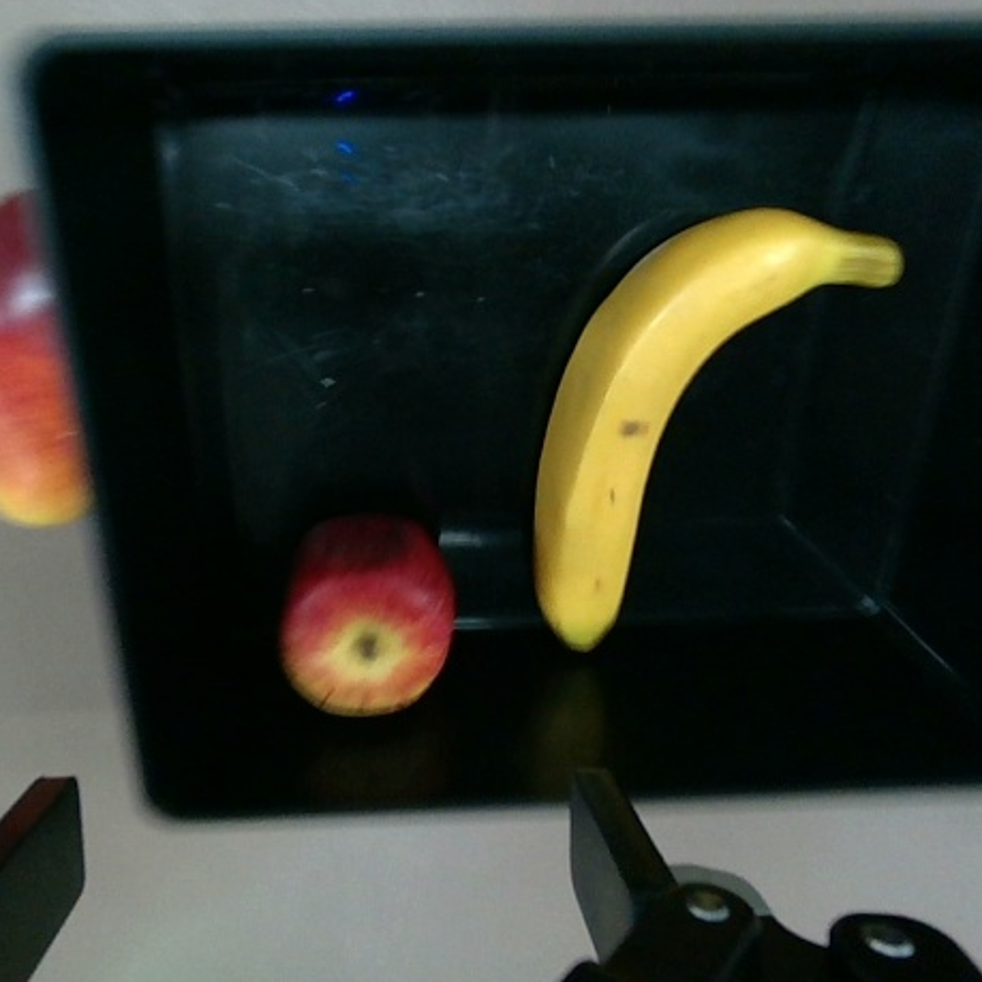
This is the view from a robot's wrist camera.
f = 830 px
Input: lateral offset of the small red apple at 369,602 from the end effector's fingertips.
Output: 0.005 m to the right
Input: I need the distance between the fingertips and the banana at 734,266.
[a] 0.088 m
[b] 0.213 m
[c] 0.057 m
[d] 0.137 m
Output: [b] 0.213 m
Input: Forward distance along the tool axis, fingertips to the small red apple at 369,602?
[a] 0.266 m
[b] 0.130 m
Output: [b] 0.130 m
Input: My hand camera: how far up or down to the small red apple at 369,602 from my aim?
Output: 0.007 m up
